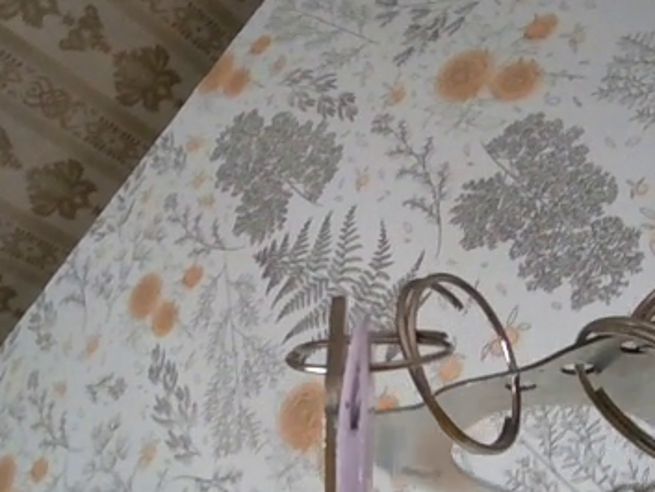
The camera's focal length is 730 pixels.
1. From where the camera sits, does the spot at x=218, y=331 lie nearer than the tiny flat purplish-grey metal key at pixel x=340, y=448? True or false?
False.
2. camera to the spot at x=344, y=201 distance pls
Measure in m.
0.493
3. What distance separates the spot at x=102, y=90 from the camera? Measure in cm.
70.8
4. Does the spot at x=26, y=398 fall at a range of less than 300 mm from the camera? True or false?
False.
